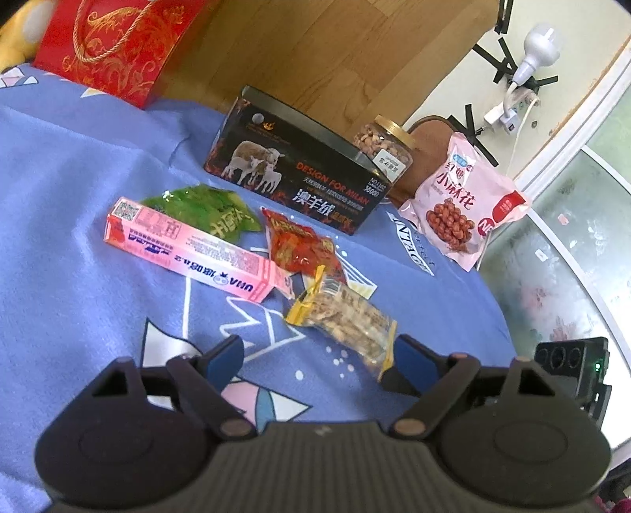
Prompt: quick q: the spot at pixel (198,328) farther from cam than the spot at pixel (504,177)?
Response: No

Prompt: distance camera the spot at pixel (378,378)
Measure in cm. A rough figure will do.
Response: ~21 centimeters

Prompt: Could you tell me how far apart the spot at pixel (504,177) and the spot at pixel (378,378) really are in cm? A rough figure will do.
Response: ~54 centimeters

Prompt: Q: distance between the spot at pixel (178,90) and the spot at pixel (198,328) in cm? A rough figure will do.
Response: ~40 centimeters

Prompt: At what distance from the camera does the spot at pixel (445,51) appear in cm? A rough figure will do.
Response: ~40 centimeters

